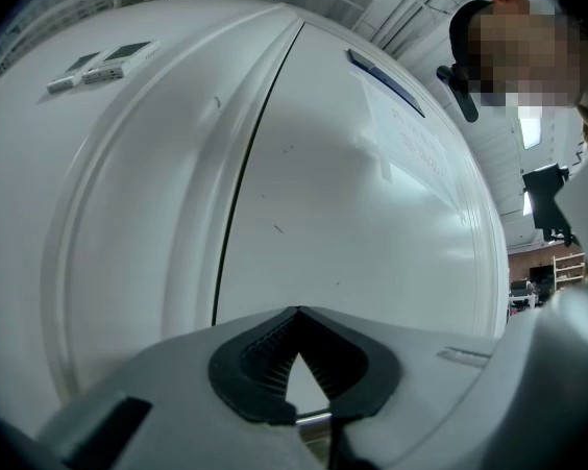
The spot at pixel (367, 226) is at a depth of 5 inches.
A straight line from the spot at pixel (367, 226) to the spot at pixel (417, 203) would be 4 inches long.
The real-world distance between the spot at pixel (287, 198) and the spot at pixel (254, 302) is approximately 3 inches.
